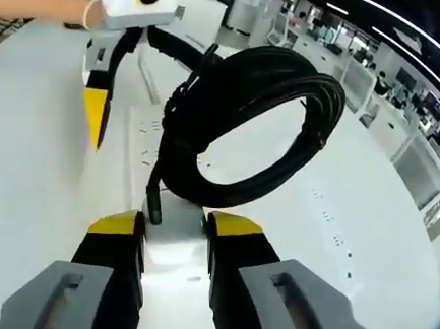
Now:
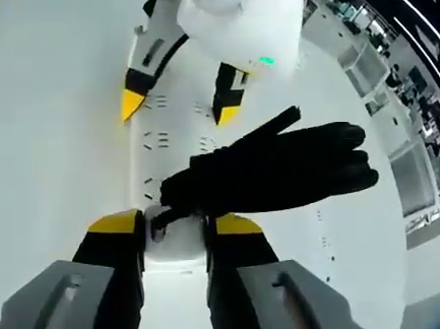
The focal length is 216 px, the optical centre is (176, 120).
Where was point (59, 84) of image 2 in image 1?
[61, 117]
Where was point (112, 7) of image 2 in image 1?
hidden
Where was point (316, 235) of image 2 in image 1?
[326, 234]
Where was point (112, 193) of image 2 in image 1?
[114, 206]
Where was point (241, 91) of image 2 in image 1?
hidden
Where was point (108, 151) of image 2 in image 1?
[108, 170]
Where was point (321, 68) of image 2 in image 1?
hidden
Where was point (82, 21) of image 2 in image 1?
[78, 66]
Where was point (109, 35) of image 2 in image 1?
hidden
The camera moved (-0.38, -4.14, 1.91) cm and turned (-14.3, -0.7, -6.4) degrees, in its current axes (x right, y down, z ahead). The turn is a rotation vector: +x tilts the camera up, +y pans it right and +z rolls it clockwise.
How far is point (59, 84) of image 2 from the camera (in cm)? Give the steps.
Same point in image 1: (61, 117)
Lens distortion: too large to triangulate
Depth by eye ≈ 22.7 cm
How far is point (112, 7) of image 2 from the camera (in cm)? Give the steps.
Same point in image 1: hidden, so can't triangulate
Depth by eye ≈ 35.0 cm
